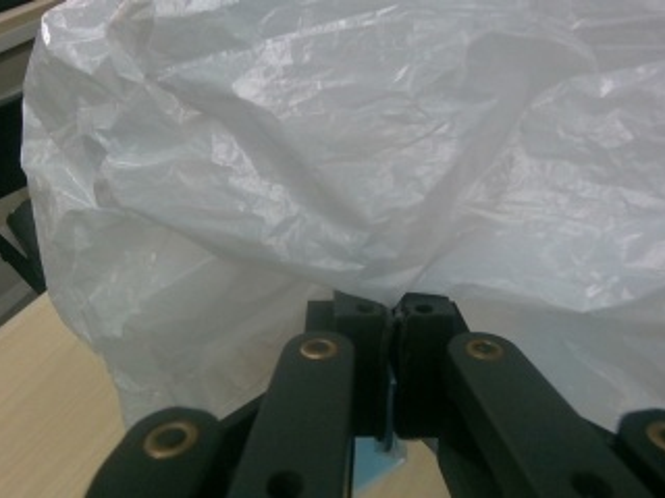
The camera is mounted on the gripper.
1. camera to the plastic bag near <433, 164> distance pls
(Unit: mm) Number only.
97
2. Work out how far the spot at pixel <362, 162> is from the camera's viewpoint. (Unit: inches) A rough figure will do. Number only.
4
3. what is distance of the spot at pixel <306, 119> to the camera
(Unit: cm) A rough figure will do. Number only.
10
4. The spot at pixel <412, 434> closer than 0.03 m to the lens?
No
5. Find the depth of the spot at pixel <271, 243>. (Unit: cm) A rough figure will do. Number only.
10
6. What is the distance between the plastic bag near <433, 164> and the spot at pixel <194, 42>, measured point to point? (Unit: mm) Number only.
63
